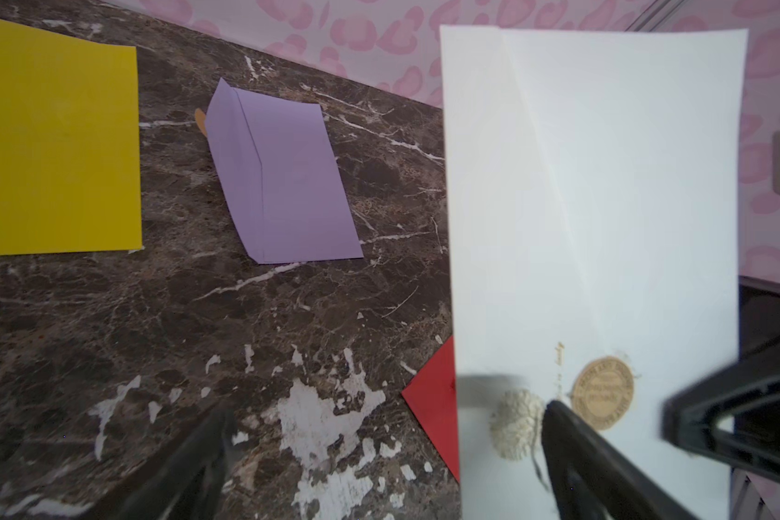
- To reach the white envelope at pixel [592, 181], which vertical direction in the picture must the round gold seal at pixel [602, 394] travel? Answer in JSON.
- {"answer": "up"}
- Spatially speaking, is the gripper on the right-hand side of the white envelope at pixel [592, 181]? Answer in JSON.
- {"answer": false}
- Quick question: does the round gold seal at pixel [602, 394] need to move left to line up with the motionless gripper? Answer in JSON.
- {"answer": true}
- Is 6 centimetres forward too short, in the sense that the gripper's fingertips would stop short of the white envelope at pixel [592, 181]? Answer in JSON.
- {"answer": false}
